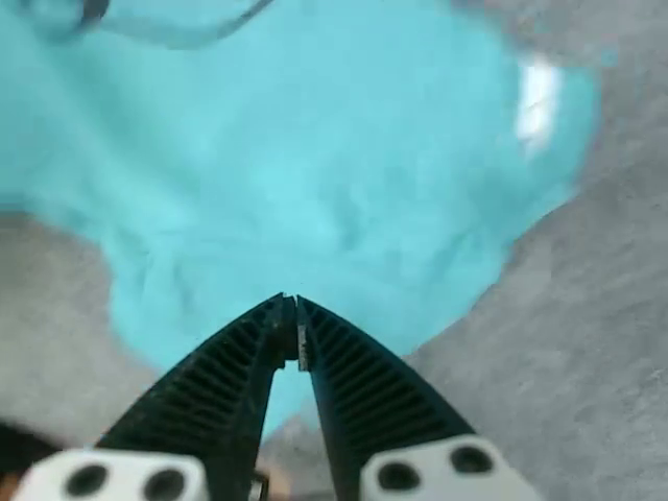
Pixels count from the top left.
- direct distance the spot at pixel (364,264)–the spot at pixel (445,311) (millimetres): 45
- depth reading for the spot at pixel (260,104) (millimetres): 187
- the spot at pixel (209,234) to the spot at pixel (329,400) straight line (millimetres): 131
